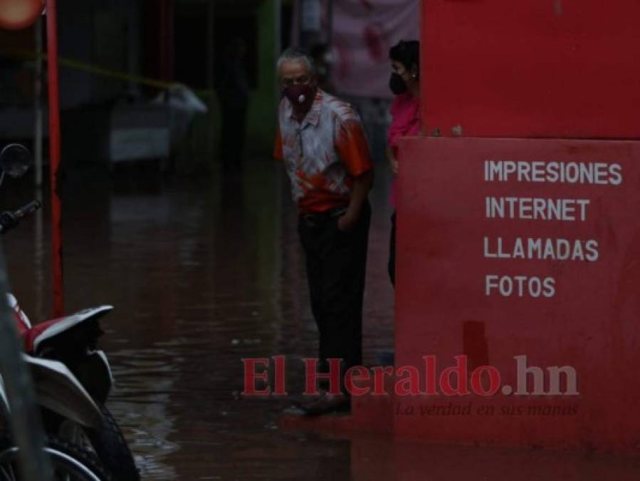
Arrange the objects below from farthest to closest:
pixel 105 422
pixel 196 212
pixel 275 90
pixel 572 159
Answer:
pixel 275 90 → pixel 196 212 → pixel 572 159 → pixel 105 422

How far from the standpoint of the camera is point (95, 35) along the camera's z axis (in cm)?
4315

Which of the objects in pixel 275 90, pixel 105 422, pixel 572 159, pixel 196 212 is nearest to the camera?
pixel 105 422

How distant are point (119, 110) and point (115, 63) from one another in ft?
10.6

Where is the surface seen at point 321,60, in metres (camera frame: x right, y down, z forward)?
(0.02, -2.48, 43.73)

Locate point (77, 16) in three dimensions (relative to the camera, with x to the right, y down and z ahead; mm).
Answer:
(-3215, -2969, 42178)

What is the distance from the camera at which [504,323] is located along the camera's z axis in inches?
540

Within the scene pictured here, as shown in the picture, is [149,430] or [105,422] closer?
[105,422]

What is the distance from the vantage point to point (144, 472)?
43.6 ft

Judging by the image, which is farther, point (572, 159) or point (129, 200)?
point (129, 200)

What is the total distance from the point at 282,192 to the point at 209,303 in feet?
56.4

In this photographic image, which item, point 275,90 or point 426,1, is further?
point 275,90

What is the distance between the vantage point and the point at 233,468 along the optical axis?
1342cm

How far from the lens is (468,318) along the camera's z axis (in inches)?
542

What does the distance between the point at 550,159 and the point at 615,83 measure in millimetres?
424

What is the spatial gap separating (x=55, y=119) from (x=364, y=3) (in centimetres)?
3697

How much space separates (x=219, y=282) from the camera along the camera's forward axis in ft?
78.8

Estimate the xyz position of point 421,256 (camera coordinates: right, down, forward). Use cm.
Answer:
(44, 7, 1383)

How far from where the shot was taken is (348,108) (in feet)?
48.2

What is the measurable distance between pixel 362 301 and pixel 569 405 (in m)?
1.75

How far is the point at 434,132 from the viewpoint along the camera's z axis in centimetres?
1383

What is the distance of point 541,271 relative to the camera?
1362cm

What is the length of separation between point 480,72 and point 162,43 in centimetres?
3132
